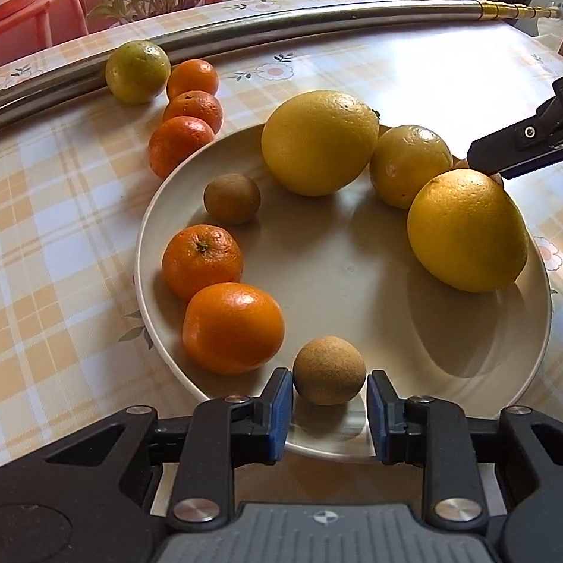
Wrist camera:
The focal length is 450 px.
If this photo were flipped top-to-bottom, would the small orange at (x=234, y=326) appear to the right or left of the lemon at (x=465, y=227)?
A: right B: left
B
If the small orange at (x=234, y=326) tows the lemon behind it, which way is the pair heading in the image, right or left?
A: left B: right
A
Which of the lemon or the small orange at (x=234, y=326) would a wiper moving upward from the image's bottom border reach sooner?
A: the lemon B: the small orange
B
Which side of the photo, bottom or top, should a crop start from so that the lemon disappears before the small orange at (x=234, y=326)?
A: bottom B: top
B
